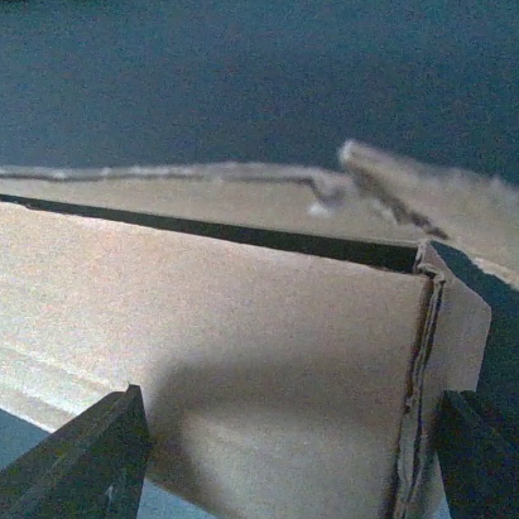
(1) How far back from the lens is the box at pixel 291,370 (m)?
Solution: I'd estimate 0.084m.
(2) My hand camera: how far up or down to the box at pixel 291,370 from my aim (m)?
Solution: Target offset 0.016m up.
